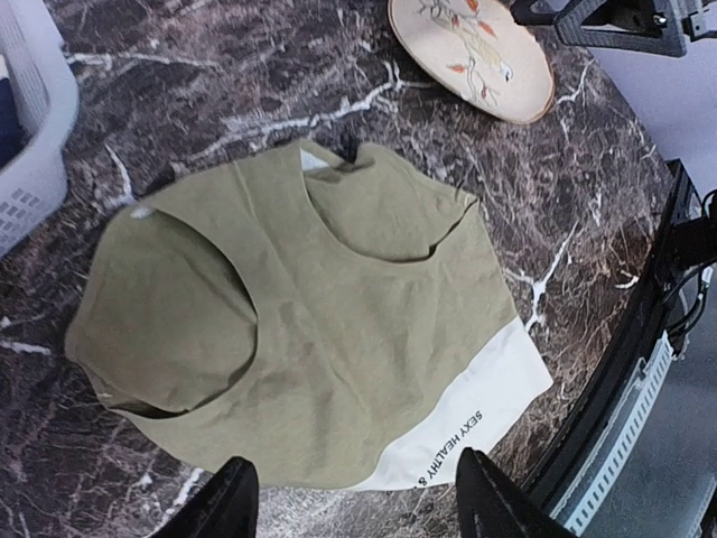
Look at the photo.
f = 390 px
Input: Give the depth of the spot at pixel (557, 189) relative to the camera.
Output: around 13.5 inches
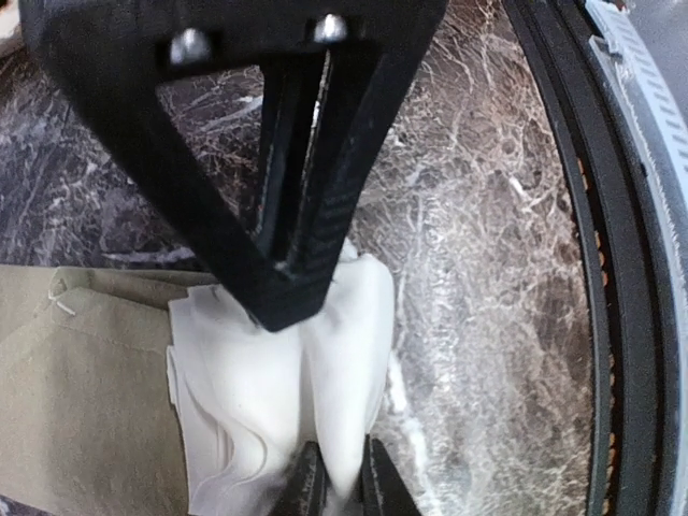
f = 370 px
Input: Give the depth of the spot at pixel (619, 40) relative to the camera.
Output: around 6.6 inches
